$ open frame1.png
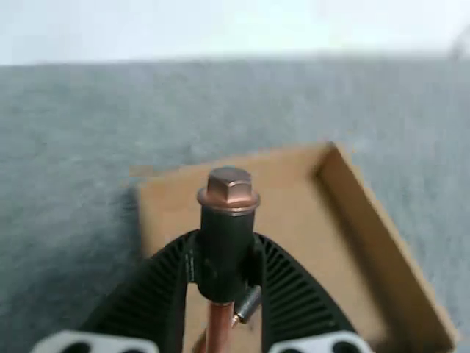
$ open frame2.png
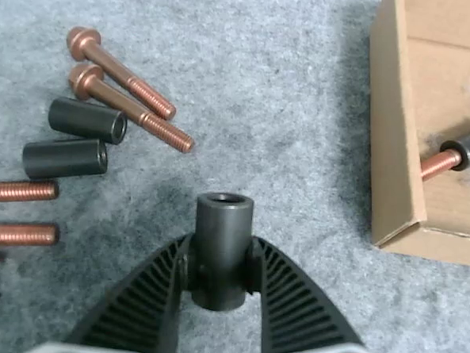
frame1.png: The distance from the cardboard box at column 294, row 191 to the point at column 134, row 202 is 130mm.
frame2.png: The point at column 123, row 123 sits 181mm from the camera.
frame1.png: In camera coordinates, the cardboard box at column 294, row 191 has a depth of 276mm.
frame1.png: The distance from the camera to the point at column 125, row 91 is 342mm.
